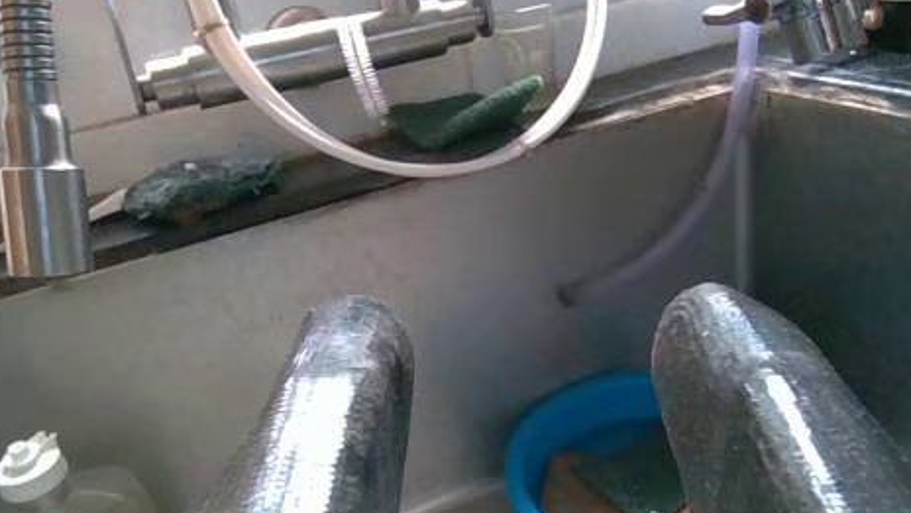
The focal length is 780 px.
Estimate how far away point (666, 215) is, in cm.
48.5
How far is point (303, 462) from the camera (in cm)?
6.3
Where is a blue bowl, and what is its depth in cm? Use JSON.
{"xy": [562, 425], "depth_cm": 47.9}
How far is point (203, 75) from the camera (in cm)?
37.4
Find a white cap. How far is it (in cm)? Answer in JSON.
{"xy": [30, 470], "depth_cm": 33.2}
